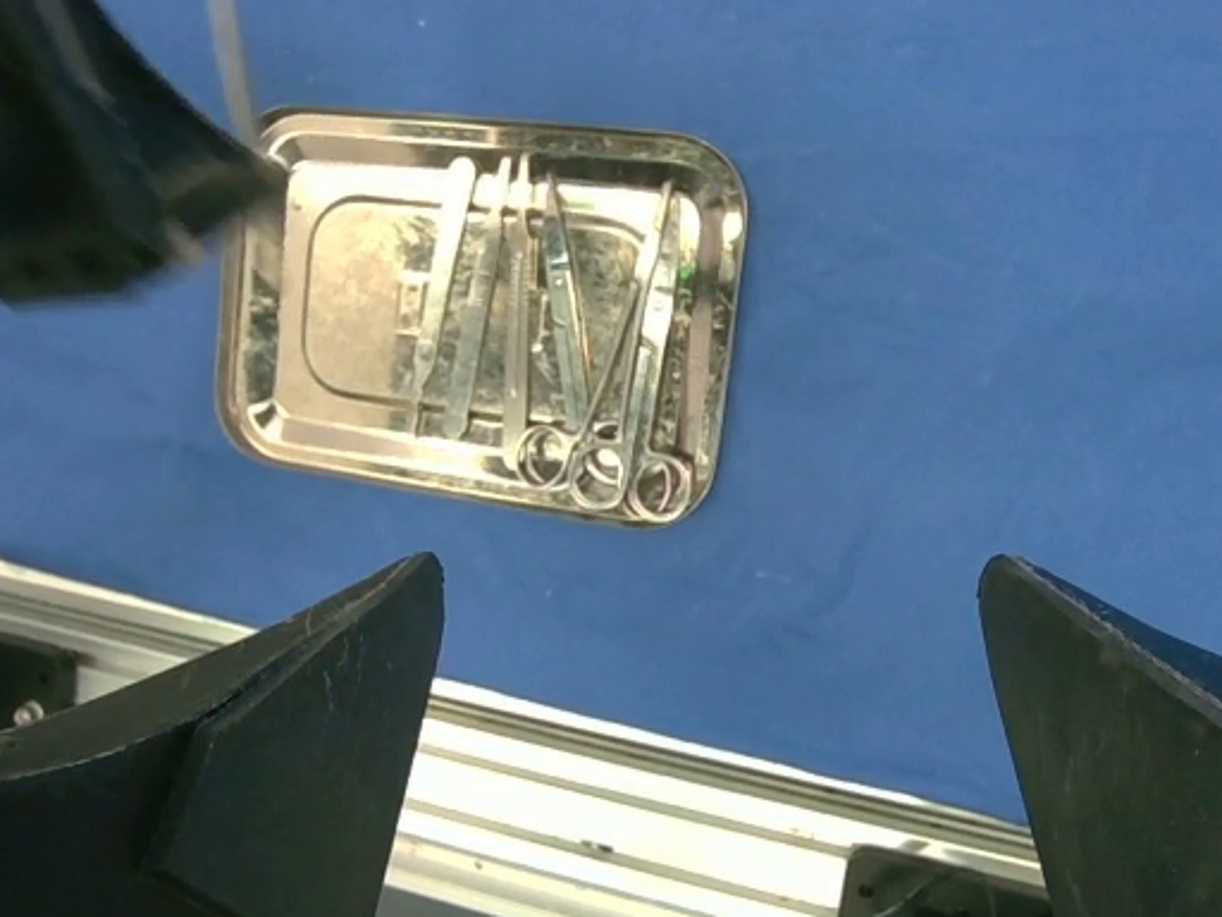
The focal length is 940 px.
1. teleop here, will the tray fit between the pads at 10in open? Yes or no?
yes
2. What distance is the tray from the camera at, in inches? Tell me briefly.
Roughly 16.3in from the viewpoint.
